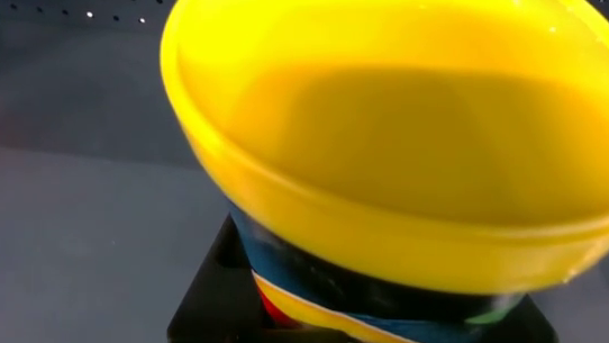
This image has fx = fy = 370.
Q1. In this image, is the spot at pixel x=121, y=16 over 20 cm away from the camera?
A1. Yes

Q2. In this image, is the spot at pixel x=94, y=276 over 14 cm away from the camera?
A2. Yes

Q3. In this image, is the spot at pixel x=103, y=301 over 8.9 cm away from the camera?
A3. Yes

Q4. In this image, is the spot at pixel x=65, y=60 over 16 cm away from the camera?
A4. Yes

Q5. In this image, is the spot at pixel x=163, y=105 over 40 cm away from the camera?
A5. No

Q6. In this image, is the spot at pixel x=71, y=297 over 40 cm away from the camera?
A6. No

